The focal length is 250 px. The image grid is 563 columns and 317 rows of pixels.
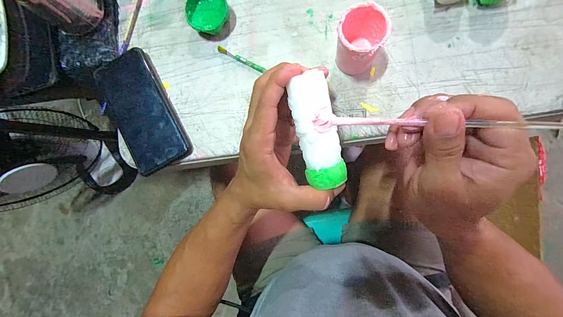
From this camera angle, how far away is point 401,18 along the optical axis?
301 mm

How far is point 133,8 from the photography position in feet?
1.151

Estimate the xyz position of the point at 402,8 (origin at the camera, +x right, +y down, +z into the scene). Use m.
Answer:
(0.149, -0.184, 0.302)

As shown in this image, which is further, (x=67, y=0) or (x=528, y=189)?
(x=528, y=189)

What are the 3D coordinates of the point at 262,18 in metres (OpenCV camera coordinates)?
(-0.025, -0.186, 0.327)

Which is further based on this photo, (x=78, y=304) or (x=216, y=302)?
(x=78, y=304)

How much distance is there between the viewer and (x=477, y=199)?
179mm

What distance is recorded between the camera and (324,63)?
31.0cm

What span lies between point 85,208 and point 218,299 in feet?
3.963

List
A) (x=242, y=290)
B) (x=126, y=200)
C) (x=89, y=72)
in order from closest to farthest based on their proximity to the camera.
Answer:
1. (x=89, y=72)
2. (x=242, y=290)
3. (x=126, y=200)

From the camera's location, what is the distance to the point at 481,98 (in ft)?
0.540

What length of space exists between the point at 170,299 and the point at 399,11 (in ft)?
1.536

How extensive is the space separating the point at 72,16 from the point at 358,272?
1.667 feet

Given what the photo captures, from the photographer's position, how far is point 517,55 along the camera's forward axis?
0.924ft

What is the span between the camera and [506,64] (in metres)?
0.282

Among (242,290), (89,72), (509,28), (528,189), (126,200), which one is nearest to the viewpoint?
(509,28)

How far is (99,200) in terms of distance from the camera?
1.163 m

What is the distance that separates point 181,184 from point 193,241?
83.5 centimetres

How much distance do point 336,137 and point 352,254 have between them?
236 millimetres

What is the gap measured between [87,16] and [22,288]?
5.535 ft

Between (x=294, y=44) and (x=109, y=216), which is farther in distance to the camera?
(x=109, y=216)

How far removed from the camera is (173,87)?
1.092ft

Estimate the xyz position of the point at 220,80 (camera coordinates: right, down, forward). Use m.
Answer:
(-0.081, -0.103, 0.326)
